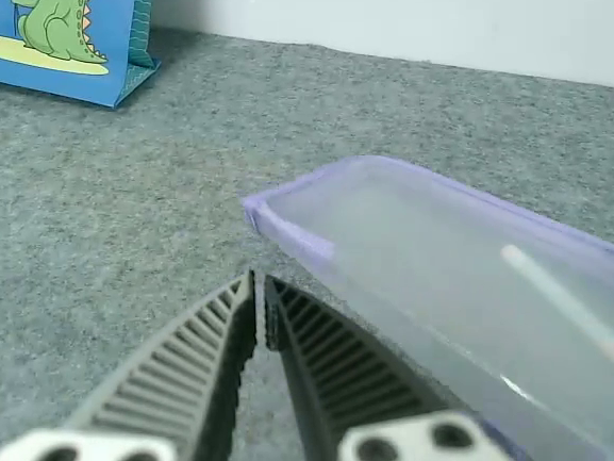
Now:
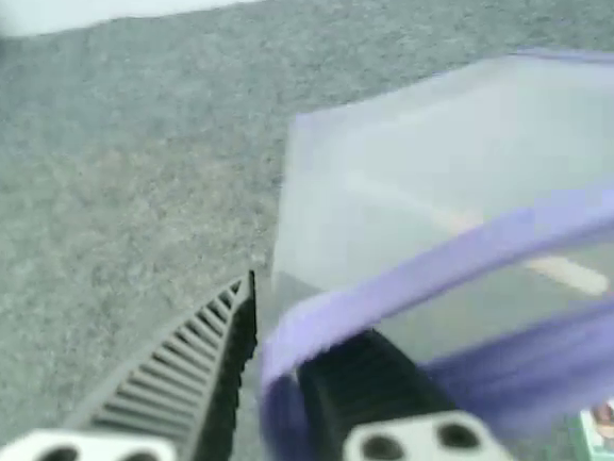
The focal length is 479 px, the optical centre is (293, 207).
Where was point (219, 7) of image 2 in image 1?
[407, 61]
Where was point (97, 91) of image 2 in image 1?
[280, 103]
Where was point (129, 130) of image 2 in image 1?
[300, 147]
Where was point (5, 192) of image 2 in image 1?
[182, 166]
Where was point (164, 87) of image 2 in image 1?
[340, 118]
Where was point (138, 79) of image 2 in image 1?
[319, 104]
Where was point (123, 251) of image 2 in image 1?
[272, 255]
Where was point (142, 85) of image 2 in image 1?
[320, 110]
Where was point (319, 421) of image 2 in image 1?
on the gripper
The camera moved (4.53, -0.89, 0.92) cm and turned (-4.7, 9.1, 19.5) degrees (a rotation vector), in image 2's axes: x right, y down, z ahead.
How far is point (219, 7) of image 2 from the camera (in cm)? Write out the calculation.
Same point in image 1: (407, 61)
Lens distortion: small
Corrected for the turn = (407, 61) rotated by (4.7, -9.1, -19.5) degrees = (270, 3)
Shift in x = 270 - 219 = 51 px
Pixels from centre = 270 - 293 = -23 px
Depth = (focal length · move right - pixels from centre · move ahead) / shift = (479 · 4.53 - (-23) · 0.92) / 51 = (2169.87 - (-21.16)) / 51 = 2191.03 / 51 = 43.0 cm
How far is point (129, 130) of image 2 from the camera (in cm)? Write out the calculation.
Same point in image 1: (300, 147)
Lens distortion: small
Corrected for the turn = (300, 147) rotated by (4.7, -9.1, -19.5) degrees = (197, 120)
Shift in x = 197 - 129 = 68 px
Pixels from centre = 197 - 293 = -96 px
Depth = (focal length · move right - pixels from centre · move ahead) / shift = (479 · 4.53 - (-96) · 0.92) / 68 = (2169.87 - (-88.32)) / 68 = 2258.19 / 68 = 33.2 cm
